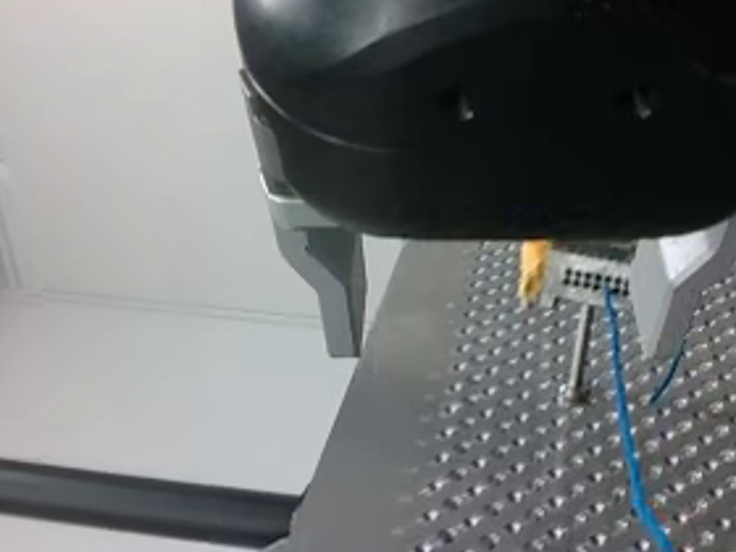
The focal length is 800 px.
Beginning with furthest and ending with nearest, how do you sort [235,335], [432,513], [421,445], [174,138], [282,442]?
1. [235,335]
2. [174,138]
3. [282,442]
4. [421,445]
5. [432,513]

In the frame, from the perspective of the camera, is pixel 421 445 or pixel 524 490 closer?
pixel 524 490

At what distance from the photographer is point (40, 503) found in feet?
1.46

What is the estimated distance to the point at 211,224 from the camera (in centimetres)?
168.0

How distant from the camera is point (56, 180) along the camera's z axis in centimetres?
170.0

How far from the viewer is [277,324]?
178.6 cm

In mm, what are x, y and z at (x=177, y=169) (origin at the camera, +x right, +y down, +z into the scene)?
(-375, -211, 1628)

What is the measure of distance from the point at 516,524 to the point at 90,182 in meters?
1.48

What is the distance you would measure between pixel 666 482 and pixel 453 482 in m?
0.11

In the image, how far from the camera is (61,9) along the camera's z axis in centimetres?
150.1

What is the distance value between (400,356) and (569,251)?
199 mm

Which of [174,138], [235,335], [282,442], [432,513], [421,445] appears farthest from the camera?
[235,335]

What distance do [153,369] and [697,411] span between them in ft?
4.47

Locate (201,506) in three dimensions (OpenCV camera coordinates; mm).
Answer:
(-88, 122, 433)

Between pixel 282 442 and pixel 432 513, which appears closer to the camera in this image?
pixel 432 513

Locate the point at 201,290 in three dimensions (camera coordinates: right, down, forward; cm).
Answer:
(-36.1, 3.2, 177.9)

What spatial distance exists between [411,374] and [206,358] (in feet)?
4.12

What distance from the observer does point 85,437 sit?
1.49m

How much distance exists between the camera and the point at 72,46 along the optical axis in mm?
1534

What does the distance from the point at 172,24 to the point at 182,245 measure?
0.46 meters

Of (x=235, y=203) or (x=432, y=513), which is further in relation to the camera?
(x=235, y=203)

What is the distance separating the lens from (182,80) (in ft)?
4.99

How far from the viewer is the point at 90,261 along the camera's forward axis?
179.6cm
